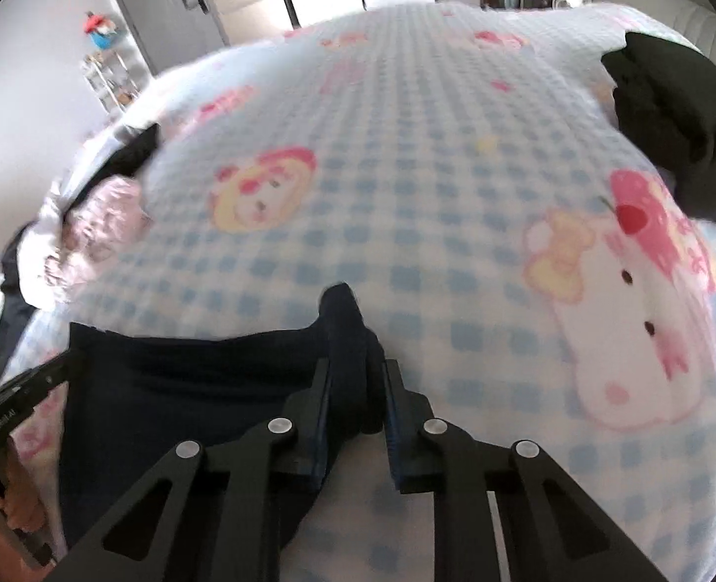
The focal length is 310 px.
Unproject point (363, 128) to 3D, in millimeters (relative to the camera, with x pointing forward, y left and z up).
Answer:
(268, -6, 160)

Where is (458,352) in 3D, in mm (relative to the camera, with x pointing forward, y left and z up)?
(135, -47, -29)

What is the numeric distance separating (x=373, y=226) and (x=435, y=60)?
38.1 centimetres

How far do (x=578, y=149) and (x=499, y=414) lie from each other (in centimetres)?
24.3

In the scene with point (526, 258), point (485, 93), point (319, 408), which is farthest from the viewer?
point (485, 93)

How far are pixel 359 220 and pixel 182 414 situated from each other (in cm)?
16.1

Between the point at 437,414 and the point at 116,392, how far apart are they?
200 mm

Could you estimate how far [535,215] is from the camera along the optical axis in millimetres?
171

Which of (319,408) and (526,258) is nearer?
(319,408)

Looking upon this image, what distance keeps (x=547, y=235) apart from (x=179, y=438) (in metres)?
0.244

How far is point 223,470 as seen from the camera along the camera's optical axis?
0.197 ft

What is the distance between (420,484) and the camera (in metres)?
0.065

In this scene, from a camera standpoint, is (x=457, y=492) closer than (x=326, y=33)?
Yes

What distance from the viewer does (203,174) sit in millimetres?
296

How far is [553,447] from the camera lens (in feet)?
0.326

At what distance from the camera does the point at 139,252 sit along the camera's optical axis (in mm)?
244

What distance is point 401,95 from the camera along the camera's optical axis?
0.300 m

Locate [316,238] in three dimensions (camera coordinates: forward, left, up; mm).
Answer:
(194, 27, 34)

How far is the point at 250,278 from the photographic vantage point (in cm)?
18.7

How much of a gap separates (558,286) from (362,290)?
111mm

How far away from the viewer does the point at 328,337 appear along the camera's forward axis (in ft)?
0.440

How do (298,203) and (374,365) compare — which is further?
(298,203)

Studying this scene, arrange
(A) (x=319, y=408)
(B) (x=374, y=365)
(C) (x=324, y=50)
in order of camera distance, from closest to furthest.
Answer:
1. (A) (x=319, y=408)
2. (B) (x=374, y=365)
3. (C) (x=324, y=50)
